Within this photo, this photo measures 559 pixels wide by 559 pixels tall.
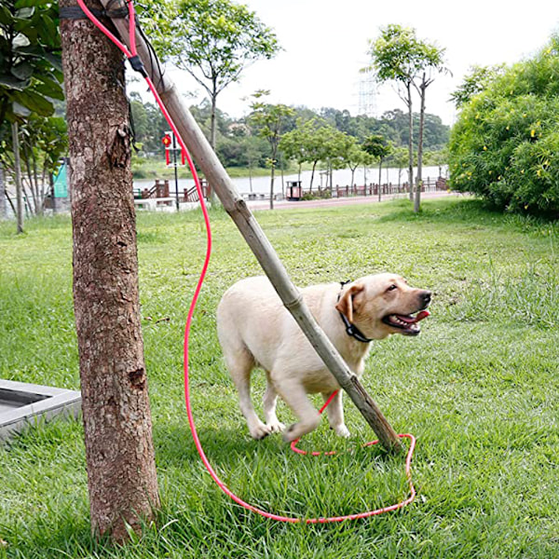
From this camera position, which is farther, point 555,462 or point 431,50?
point 431,50

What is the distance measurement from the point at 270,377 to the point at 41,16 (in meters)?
3.63

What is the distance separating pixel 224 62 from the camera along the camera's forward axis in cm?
2269

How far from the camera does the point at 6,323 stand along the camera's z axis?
612cm

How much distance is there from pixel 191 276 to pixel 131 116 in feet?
20.9

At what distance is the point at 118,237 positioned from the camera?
2.22m

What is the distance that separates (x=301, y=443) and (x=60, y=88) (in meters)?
3.95

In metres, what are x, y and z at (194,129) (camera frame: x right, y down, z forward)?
(-0.31, -0.55, 2.29)

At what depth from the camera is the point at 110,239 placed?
2.20 metres

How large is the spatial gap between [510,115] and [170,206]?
21388mm

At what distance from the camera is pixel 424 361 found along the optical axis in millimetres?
4836

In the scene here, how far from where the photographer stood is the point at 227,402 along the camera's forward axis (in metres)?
4.11

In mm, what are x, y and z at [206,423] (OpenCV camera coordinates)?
(-437, 861, 3748)

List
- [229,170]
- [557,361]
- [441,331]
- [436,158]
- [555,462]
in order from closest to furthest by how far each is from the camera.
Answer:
[555,462], [557,361], [441,331], [436,158], [229,170]

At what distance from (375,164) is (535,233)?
4215cm

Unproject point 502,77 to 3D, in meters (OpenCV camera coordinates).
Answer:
(5.07, -4.59, 14.25)

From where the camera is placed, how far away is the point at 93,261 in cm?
219

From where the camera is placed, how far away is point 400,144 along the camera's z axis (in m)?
71.4

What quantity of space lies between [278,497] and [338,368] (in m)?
0.58

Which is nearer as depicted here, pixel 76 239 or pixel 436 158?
pixel 76 239

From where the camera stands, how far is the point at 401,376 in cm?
452

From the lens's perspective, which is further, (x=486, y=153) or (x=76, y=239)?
(x=486, y=153)

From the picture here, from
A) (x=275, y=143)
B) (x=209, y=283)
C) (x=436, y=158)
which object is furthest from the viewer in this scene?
(x=436, y=158)
